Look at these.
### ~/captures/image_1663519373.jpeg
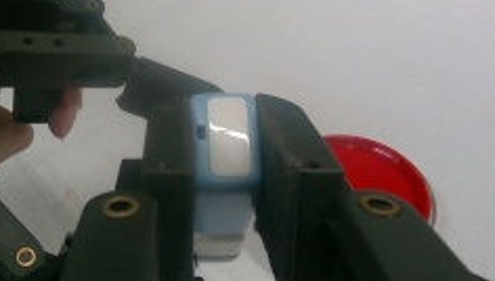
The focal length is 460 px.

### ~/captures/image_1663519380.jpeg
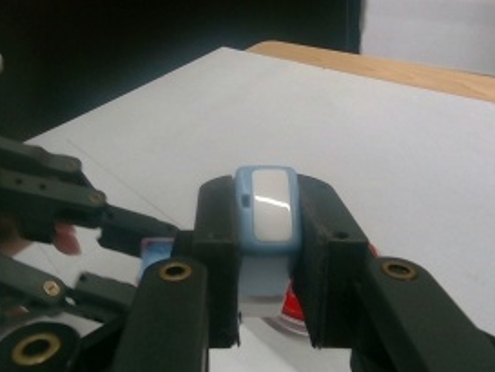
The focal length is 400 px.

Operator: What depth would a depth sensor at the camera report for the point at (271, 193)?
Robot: 92 millimetres
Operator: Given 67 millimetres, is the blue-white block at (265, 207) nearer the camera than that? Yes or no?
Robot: no
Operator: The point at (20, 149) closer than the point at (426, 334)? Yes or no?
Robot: no
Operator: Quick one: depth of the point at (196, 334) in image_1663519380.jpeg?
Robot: 55 millimetres
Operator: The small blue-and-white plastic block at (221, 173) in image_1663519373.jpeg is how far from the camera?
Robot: 89 millimetres
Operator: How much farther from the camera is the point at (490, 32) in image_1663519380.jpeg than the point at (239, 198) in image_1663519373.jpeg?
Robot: 1360 millimetres
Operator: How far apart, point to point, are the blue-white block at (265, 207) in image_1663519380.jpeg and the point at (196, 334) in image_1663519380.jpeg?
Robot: 41 millimetres
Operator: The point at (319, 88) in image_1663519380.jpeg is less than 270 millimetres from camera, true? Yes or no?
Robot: no
